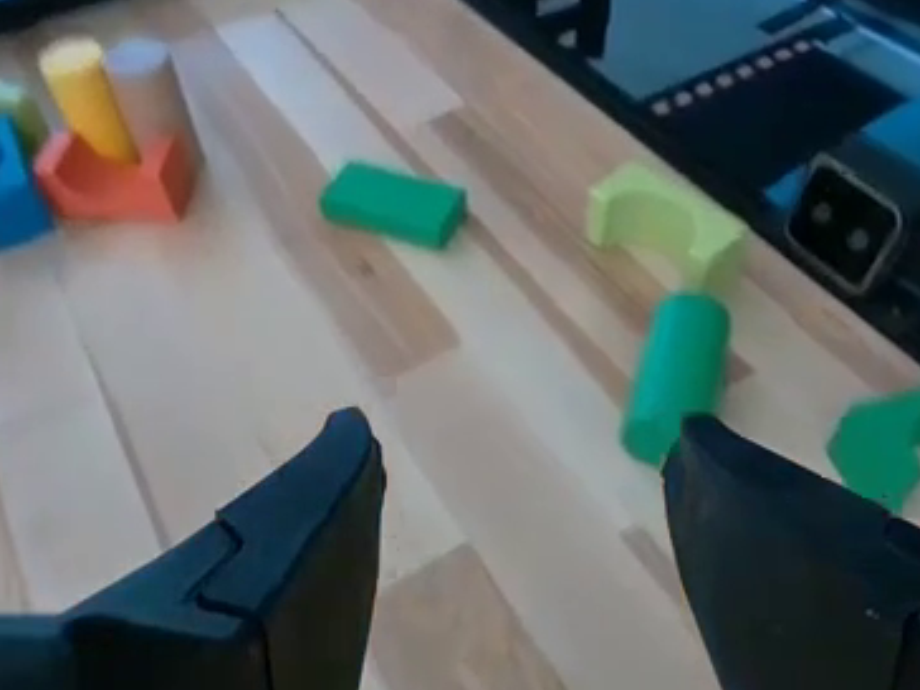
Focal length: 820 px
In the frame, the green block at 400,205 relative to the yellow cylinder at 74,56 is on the right.
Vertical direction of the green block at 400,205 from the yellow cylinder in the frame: down
